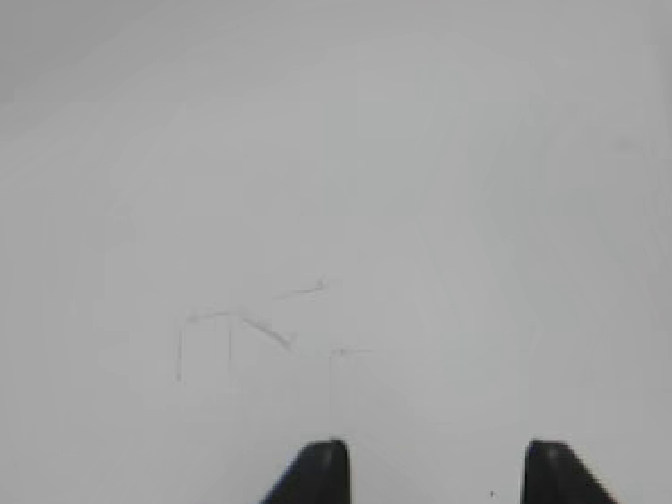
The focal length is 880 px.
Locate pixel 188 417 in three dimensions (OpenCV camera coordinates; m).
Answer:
(-0.069, 0.078, 0.422)

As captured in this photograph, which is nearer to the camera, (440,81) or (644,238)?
(644,238)

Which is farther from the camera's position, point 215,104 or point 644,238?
point 215,104

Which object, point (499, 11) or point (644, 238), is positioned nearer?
point (644, 238)

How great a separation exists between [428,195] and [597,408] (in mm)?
163

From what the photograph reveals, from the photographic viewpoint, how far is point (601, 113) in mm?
528

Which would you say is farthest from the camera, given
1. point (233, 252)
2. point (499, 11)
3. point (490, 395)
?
point (499, 11)

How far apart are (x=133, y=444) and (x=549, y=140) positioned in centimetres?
28.9

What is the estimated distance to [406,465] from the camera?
0.39 metres

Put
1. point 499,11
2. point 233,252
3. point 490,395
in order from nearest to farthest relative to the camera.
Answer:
point 490,395, point 233,252, point 499,11

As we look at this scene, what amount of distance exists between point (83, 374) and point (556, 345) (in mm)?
233

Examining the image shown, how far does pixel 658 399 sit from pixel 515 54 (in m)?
0.27

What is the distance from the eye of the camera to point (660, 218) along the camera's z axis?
466 millimetres

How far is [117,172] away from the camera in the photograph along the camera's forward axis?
54.6cm

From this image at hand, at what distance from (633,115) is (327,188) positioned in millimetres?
191

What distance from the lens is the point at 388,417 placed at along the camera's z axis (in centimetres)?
40.8

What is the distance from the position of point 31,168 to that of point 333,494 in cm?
49.7

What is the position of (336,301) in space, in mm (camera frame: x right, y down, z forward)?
(1, 26, 457)

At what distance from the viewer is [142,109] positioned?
58.5 centimetres

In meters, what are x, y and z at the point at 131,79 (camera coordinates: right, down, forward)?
(-0.136, -0.115, 0.608)

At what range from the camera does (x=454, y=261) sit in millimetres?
465

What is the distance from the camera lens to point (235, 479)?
39.6cm

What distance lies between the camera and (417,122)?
1.784ft
